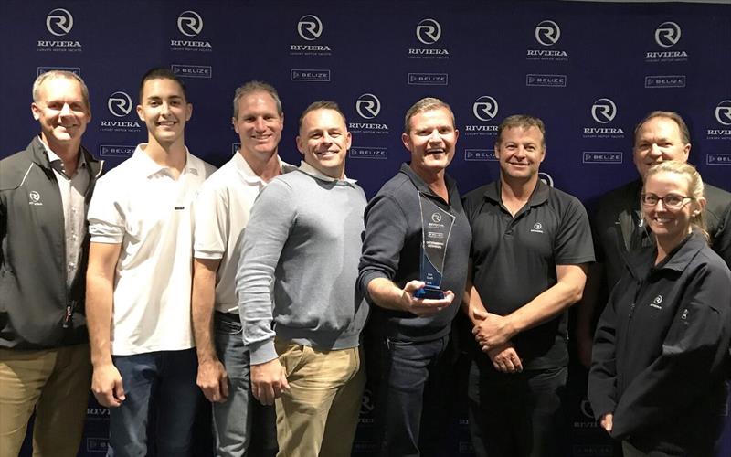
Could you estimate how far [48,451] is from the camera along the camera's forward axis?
8.37 feet

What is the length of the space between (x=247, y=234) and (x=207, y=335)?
1.49ft

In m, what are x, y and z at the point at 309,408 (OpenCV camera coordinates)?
(-0.21, 0.66, 2.33)

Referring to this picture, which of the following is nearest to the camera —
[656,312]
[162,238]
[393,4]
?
[656,312]

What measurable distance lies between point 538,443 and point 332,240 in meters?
1.20

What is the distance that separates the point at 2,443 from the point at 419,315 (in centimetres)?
166

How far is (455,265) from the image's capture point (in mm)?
2438

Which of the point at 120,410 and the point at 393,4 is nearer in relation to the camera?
the point at 120,410

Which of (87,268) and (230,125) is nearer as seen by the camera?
(87,268)

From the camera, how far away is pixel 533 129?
2686 mm

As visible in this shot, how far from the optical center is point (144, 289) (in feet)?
7.98

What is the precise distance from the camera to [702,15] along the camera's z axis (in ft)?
10.3

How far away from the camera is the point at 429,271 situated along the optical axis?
2266mm

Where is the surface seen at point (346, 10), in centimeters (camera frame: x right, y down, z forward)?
(-9, -107, 313)

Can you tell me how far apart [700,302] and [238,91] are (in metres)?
1.89

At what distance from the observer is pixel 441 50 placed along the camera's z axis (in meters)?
3.13

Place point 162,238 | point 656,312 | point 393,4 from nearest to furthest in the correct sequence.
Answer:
1. point 656,312
2. point 162,238
3. point 393,4

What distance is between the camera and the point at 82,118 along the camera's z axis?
2498 mm

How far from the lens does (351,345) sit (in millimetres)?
2406

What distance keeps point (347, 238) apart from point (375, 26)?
130 centimetres

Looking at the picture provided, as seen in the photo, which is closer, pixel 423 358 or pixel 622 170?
pixel 423 358

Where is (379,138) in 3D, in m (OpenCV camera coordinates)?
(0.07, -0.45, 3.16)

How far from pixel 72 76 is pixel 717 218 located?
8.85ft
